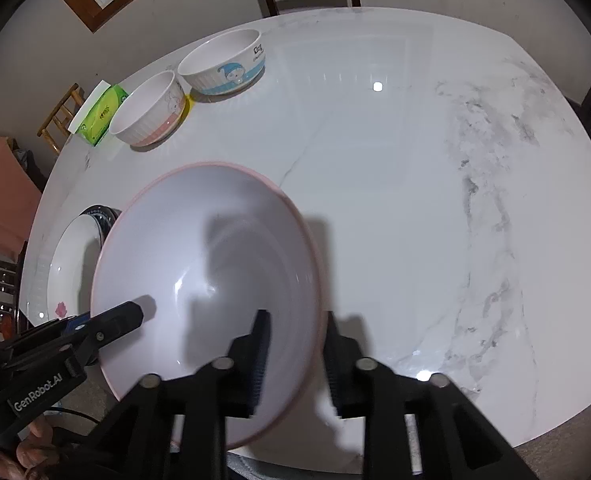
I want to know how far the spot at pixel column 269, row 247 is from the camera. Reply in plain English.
The spot at pixel column 269, row 247 appears at a camera distance of 15.3 cm.
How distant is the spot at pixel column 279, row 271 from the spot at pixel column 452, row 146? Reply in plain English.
Measured in 3D, the distance from the spot at pixel column 452, row 146 to the spot at pixel column 279, row 271 is 19.1 cm.
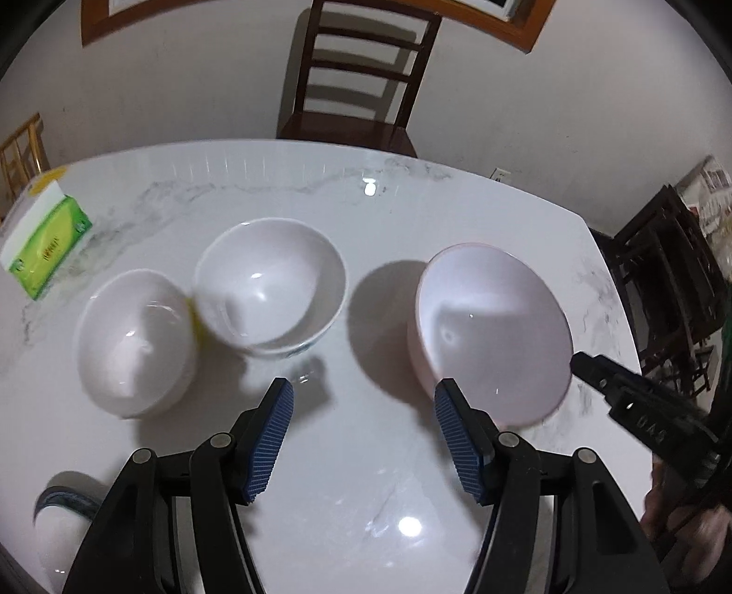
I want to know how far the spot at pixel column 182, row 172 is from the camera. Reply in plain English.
The spot at pixel column 182, row 172 appears at a camera distance of 31.7 cm.
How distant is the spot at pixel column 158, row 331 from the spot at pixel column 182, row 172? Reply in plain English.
Measured in 3D, the distance from the spot at pixel column 182, row 172 to the spot at pixel column 158, row 331 is 24.7 cm.
